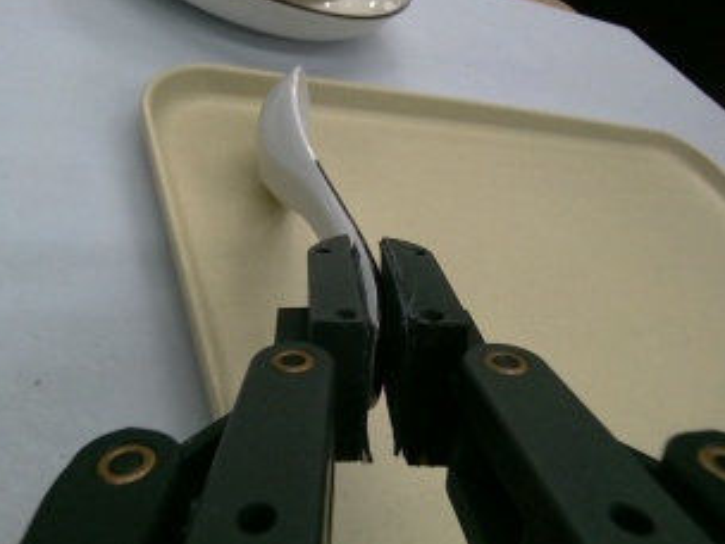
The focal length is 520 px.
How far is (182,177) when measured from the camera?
16.4 cm

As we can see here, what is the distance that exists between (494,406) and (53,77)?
18.6 centimetres

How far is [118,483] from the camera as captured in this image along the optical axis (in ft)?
0.172

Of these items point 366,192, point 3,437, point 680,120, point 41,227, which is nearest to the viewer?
point 3,437

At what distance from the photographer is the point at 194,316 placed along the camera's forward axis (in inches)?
4.98

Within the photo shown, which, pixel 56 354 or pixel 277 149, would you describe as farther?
pixel 277 149

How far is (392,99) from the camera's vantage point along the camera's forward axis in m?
0.240

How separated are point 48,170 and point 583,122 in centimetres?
28.8

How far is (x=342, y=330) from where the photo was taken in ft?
0.265

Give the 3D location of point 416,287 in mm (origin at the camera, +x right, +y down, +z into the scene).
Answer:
(9, 3, 93)

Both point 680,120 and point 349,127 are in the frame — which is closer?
point 349,127

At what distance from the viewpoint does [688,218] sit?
325mm

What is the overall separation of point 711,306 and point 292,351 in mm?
264

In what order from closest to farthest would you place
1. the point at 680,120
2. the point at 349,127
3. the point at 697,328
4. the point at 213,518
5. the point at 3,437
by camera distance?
1. the point at 213,518
2. the point at 3,437
3. the point at 349,127
4. the point at 697,328
5. the point at 680,120

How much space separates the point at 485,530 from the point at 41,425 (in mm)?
94

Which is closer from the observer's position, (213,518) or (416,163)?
(213,518)

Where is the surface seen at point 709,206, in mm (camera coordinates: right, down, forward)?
(222, -42, 353)

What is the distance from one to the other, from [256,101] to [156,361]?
11.9 centimetres

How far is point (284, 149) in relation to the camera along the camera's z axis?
0.486ft

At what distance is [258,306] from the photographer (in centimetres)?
14.9

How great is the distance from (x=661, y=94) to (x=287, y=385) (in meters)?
0.533

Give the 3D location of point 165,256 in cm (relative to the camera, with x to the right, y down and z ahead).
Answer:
(-5.8, -0.5, 14.8)

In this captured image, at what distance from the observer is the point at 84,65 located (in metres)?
0.184
